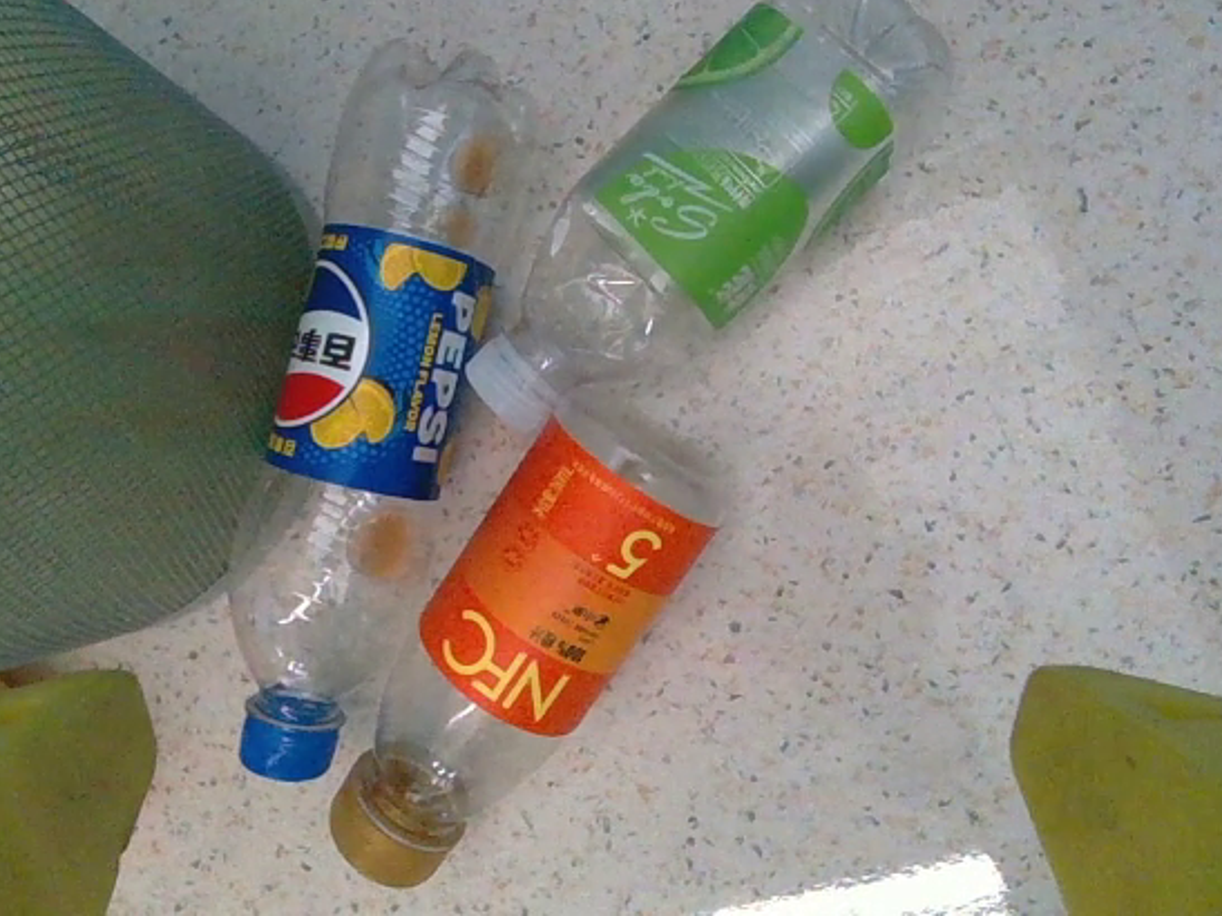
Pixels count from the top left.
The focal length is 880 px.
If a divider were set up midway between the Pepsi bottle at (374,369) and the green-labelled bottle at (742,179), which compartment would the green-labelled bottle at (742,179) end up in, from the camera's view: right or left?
right

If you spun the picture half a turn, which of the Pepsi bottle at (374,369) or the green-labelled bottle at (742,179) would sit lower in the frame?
the green-labelled bottle

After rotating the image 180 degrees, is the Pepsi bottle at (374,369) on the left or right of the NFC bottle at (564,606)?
right

